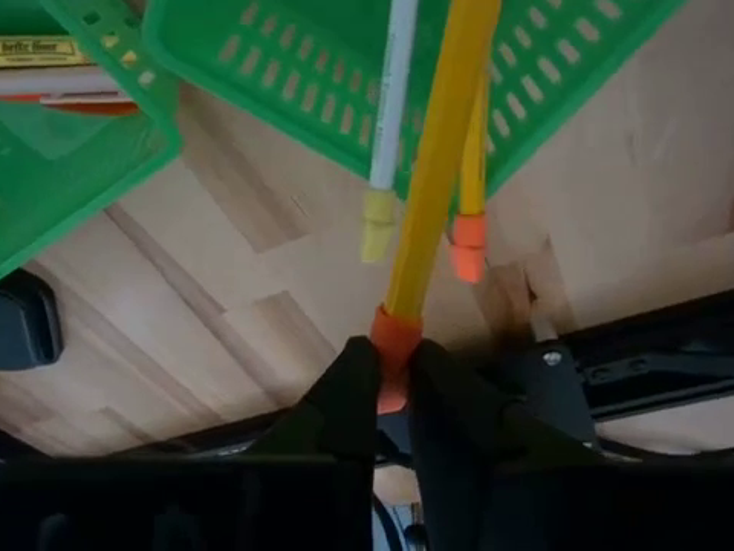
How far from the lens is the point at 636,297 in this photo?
277mm

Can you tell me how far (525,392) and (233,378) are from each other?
0.188 meters

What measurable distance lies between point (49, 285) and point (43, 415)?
5.99 inches

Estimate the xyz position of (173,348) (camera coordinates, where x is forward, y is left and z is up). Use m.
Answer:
(0.311, 0.123, -0.046)

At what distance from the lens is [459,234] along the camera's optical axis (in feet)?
0.538

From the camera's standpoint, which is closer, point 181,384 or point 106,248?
point 106,248

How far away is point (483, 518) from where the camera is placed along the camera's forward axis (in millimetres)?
62

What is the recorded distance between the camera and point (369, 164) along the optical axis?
0.159 m

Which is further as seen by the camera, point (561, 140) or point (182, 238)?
point (182, 238)

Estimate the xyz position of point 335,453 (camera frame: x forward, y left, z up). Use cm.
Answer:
(5.9, 0.4, -2.1)

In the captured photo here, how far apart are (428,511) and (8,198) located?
0.785 ft

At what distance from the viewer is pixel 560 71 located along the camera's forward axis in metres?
0.148

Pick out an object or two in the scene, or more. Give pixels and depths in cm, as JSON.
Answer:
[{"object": "long yellow pencil", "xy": [435, 169], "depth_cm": 8.2}]

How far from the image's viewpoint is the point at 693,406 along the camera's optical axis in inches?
13.36

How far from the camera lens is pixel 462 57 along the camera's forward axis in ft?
0.242

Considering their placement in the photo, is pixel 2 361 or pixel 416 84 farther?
pixel 2 361

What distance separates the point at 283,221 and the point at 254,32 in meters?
0.100

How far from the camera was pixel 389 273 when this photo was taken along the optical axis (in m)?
0.266
